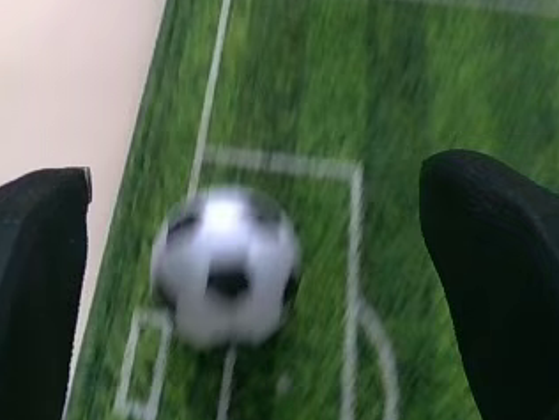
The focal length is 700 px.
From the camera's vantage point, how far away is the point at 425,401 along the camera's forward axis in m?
0.115

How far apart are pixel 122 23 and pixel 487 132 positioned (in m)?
0.077

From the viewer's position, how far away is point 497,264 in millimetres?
84

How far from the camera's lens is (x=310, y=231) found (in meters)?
0.125

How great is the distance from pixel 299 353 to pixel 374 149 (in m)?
0.040

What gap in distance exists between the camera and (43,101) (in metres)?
0.133

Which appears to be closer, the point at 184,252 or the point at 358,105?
the point at 184,252

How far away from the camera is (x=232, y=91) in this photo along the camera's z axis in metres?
0.136

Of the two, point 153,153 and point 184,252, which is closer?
point 184,252

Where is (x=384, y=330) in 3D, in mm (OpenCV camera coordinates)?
(17, 19, 119)

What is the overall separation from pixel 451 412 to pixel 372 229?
0.105 feet

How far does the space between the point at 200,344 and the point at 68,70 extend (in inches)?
2.42

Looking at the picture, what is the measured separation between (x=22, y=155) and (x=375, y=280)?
6.8cm

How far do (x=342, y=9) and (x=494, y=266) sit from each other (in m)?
0.080

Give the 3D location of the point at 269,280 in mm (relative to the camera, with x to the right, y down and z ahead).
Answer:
(-2, 10, 103)

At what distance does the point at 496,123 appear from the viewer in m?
0.137

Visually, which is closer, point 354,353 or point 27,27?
point 354,353

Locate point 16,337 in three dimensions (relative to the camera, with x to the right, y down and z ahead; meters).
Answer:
(-0.025, 0.012, 0.067)

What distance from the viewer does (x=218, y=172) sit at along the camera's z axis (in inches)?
5.04

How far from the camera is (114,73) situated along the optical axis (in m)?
0.137

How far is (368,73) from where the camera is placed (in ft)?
0.458
